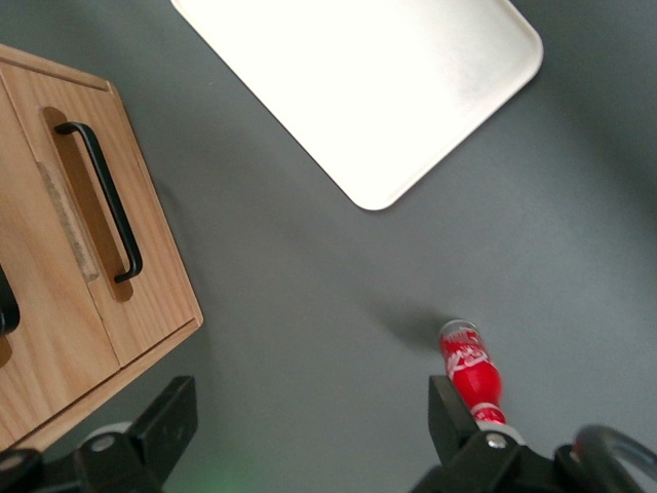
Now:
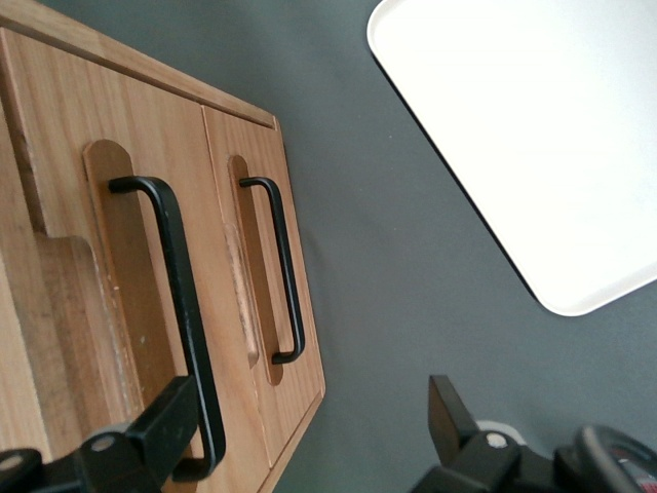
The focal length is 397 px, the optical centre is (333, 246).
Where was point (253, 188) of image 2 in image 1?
[74, 135]
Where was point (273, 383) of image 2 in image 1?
[119, 299]
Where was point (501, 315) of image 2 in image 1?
[330, 222]
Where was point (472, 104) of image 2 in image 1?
[269, 43]
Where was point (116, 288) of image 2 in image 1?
out of view
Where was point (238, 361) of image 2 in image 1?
[68, 274]
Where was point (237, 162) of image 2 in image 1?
[51, 113]
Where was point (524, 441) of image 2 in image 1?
[371, 327]
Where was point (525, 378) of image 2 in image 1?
[360, 273]
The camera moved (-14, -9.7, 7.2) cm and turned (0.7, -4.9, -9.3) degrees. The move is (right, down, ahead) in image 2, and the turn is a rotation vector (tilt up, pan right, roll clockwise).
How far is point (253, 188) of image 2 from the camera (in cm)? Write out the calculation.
In image 1: (74, 135)
Lens distortion: small
With the camera's turn undone = (74, 135) rotated by (-0.7, 4.9, 9.3) degrees = (140, 110)
Disparity in x = 140 - 253 = -113 px
Pixels from centre = 140 - 333 = -193 px
Depth = (focal length × move right - pixels from centre × move ahead) / disparity = (397 × (-14) - (-193) × 7.2) / (-113) = (-5558 - (-1389.6)) / (-113) = -4168.4 / (-113) = 36.9 cm
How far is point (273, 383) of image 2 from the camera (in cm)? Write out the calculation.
In image 1: (119, 299)
Lens distortion: small
With the camera's turn undone = (119, 299) rotated by (-0.7, 4.9, 9.3) degrees = (155, 270)
Disparity in x = 155 - 273 = -118 px
Pixels from centre = 155 - 333 = -178 px
Depth = (focal length × move right - pixels from centre × move ahead) / disparity = (397 × (-14) - (-178) × 7.2) / (-118) = (-5558 - (-1281.6)) / (-118) = -4276.4 / (-118) = 36.2 cm
